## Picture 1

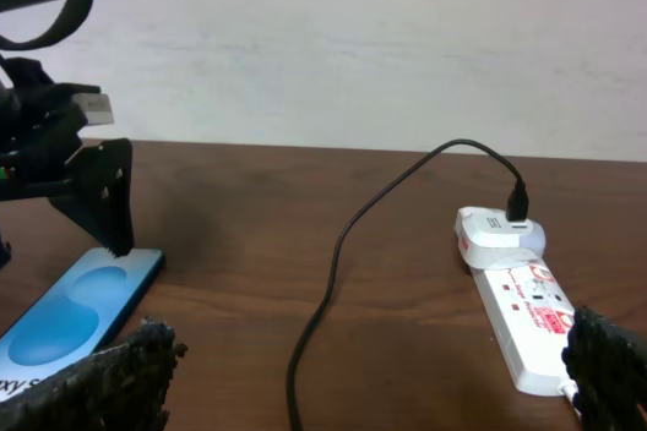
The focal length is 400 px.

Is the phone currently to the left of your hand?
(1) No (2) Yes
2

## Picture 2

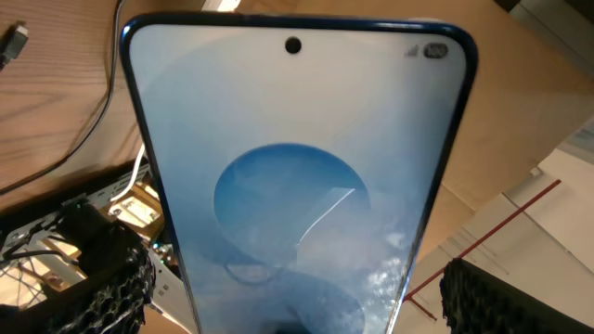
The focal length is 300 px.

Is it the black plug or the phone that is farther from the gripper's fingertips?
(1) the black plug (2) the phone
1

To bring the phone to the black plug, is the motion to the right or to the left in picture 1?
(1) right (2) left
1

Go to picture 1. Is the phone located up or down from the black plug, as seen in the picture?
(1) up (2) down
2

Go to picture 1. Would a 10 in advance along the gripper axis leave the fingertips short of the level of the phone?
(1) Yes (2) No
2

